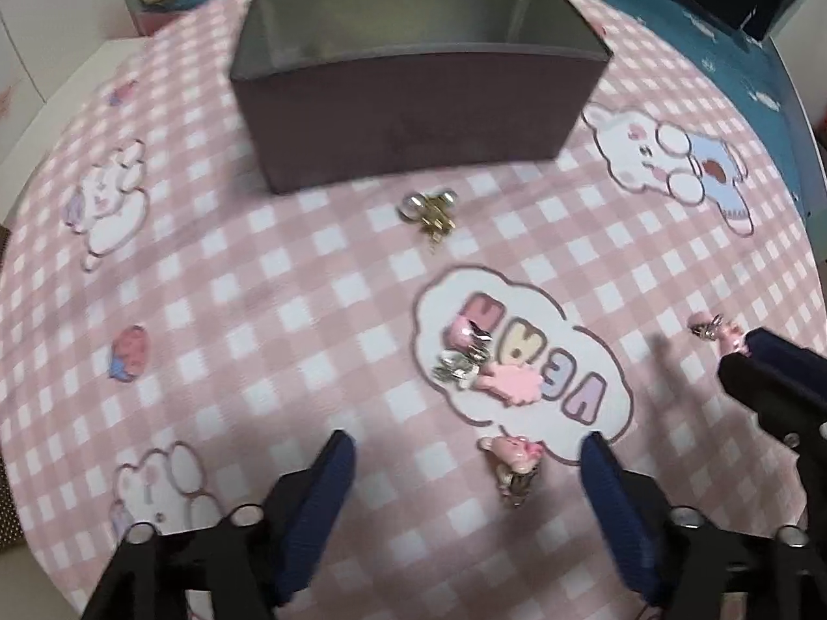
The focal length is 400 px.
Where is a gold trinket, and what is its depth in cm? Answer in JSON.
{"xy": [429, 214], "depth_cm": 15.9}
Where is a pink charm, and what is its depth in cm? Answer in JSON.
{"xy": [514, 458], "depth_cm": 13.3}
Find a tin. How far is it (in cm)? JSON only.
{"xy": [420, 78], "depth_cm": 11.3}
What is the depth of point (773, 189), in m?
0.219
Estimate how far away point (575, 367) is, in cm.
15.4
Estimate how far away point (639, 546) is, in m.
0.067
